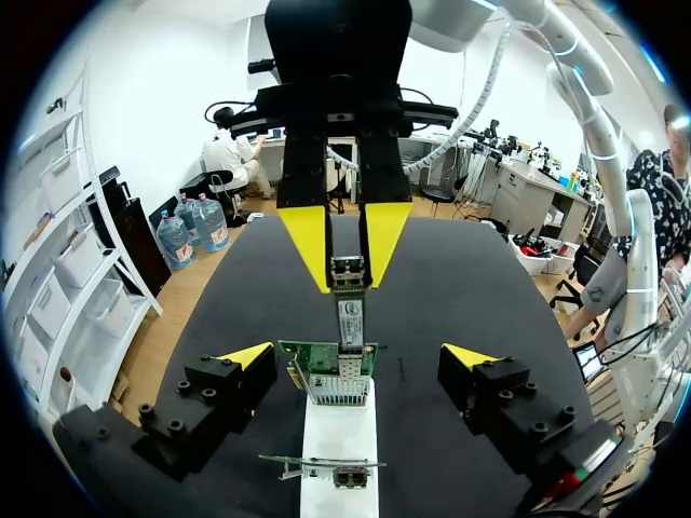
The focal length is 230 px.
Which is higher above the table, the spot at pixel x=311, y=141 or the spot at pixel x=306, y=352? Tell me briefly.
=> The spot at pixel x=311, y=141 is higher.
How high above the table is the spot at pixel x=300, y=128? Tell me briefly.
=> It's 266 millimetres up.
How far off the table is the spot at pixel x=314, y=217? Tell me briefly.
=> It's 233 millimetres up.
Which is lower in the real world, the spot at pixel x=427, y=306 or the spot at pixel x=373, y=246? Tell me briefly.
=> It's the spot at pixel x=427, y=306.
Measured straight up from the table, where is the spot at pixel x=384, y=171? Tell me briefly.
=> Its height is 248 millimetres.
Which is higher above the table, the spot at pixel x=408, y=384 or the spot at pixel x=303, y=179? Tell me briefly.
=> It's the spot at pixel x=303, y=179.
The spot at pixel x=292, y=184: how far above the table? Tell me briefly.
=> It's 244 millimetres up.
